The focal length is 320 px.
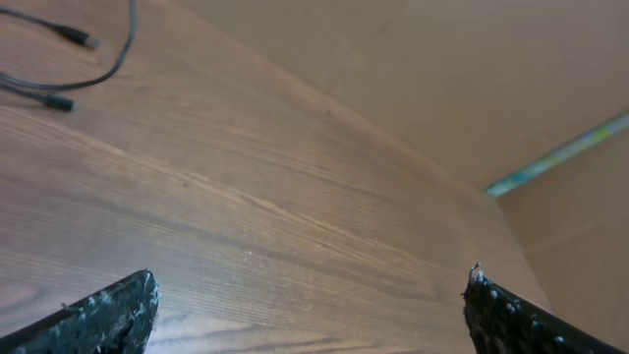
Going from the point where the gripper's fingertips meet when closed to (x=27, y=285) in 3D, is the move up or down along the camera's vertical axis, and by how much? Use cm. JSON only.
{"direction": "down", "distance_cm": 4.9}

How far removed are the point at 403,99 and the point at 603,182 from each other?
2.034 ft

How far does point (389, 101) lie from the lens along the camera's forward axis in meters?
0.787

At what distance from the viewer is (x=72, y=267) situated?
0.864 feet

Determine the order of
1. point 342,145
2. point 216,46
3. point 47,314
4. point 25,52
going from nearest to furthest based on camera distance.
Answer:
point 47,314, point 25,52, point 216,46, point 342,145

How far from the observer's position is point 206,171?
406mm

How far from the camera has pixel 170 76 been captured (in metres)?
0.462

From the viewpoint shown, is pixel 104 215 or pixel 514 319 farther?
pixel 104 215

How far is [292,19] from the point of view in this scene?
0.626m

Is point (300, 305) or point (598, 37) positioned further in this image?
point (598, 37)

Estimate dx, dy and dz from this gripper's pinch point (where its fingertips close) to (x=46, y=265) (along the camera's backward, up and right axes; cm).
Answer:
(-16.0, -3.7, -21.6)

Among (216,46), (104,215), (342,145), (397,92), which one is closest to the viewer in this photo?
(104,215)

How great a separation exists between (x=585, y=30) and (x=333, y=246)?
72.9 centimetres

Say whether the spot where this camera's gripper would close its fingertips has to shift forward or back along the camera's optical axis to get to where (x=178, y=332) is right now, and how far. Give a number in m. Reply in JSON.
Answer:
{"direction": "forward", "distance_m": 0.190}

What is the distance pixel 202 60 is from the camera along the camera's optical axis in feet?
1.740

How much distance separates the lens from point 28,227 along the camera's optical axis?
0.261 m

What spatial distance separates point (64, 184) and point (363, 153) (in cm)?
52.2

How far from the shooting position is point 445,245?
2.260 ft

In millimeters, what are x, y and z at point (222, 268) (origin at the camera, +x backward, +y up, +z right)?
(-345, -99, -101)

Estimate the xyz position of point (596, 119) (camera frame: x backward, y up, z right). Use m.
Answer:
(-0.875, 0.161, 0.777)

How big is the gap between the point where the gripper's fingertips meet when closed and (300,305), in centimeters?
30.8

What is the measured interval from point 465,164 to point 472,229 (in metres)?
0.235

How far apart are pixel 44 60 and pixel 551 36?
0.905 m

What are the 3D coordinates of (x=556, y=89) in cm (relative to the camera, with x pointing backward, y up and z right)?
(-79.5, 22.1, 60.8)

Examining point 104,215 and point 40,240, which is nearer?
point 40,240

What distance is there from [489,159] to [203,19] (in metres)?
0.867

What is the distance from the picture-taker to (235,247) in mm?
370
